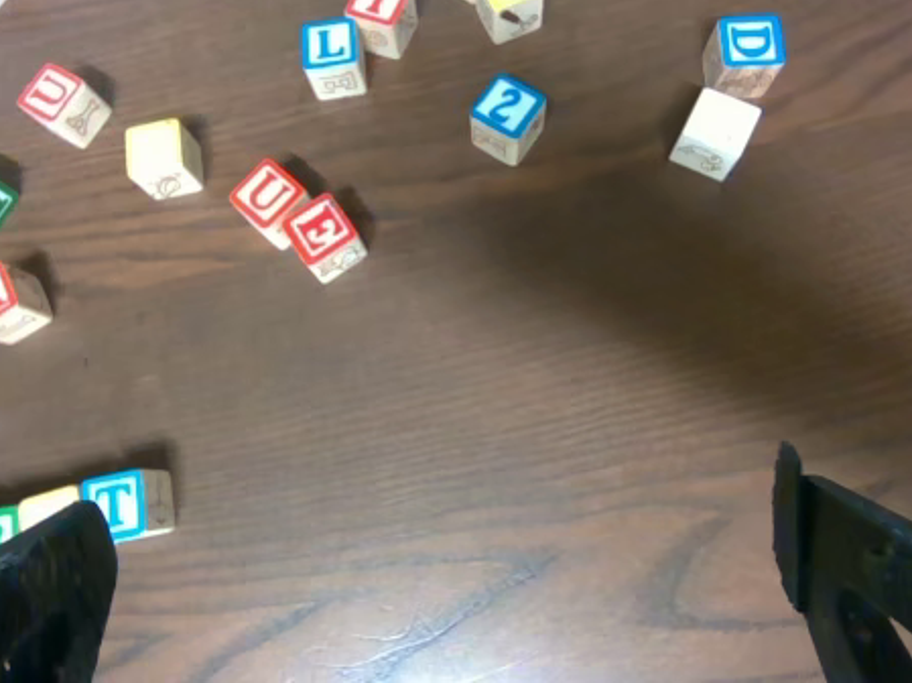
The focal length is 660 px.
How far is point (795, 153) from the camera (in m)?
0.351
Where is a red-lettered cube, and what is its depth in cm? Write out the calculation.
Pixel: (271, 194)
Edges: (253, 225), (295, 183)
Apparent size = sqrt((295 - 253)**2 + (225 - 183)**2) = 59 px
Real size ~ 3.0 cm
Distance from the camera = focal length * real size / apparent size = 660 * 3.0 / 59 = 33.6 cm
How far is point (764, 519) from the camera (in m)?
0.306
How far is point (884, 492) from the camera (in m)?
0.304
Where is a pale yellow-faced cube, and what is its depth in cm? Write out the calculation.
Pixel: (163, 151)
Edges: (156, 123), (170, 197)
Apparent size = sqrt((170 - 156)**2 + (197 - 123)**2) = 75 px
Real size ~ 4.0 cm
Distance from the camera = focal length * real size / apparent size = 660 * 4.0 / 75 = 35.2 cm
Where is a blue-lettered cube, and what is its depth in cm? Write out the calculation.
Pixel: (131, 492)
Edges: (121, 471), (137, 539)
Apparent size = sqrt((137 - 121)**2 + (539 - 471)**2) = 70 px
Real size ~ 3.2 cm
Distance from the camera = focal length * real size / apparent size = 660 * 3.2 / 70 = 30.2 cm
